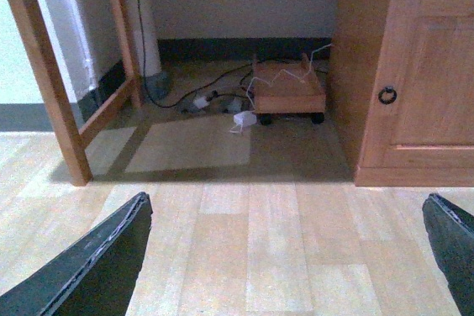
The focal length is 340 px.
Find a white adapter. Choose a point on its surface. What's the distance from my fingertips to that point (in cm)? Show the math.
Where the fingertips would meet: pixel (283, 206), depth ≈ 10.0 cm
White adapter: pixel (244, 118), depth ≈ 122.9 cm
Forward = object depth − fingertip depth = 122.9 − 10.0 = 112.9 cm
Right of the fingertips ≈ -5.3 cm
Down from the fingertips ≈ -6.6 cm
Distance = √(forward² + right² + down²) = √(112.9² + (-5.3)² + (-6.6)²) = 113.2 cm
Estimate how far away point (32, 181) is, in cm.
93.6
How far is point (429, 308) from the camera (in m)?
0.626
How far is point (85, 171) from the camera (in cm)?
91.2
